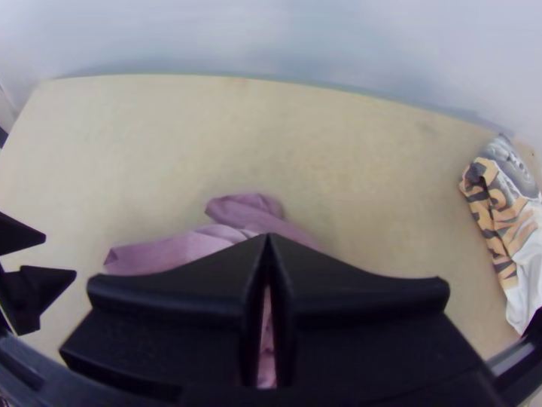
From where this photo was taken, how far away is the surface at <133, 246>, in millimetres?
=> Roughly 262 millimetres from the viewpoint.
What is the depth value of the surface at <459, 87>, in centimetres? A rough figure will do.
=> Approximately 33 centimetres.
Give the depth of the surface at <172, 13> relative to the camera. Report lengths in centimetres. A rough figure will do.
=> The depth is 30 centimetres.
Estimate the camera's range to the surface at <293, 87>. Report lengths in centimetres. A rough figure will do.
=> The camera is 36 centimetres from the surface at <293, 87>.
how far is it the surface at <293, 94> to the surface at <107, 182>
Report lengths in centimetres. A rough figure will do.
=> Roughly 30 centimetres in a straight line.
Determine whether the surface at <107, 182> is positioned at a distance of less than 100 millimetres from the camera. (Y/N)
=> N.
